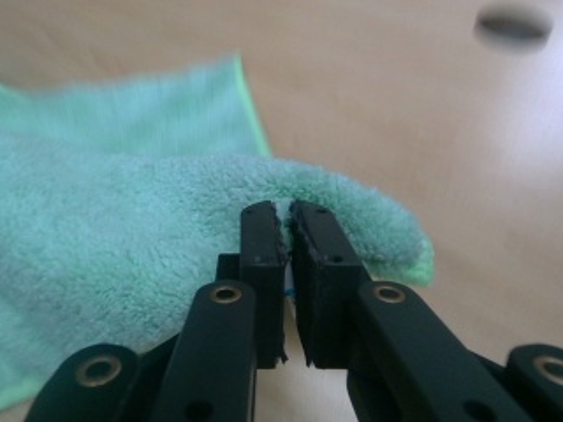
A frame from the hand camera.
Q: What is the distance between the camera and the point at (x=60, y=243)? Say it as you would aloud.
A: Twelve centimetres.
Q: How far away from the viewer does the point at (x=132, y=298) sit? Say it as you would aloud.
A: Ten centimetres.
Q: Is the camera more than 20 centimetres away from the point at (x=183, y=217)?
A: No.
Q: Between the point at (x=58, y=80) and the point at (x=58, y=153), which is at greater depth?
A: The point at (x=58, y=80).
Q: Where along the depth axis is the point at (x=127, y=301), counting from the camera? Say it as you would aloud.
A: Ten centimetres.
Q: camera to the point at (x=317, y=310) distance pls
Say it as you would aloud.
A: Eight centimetres.
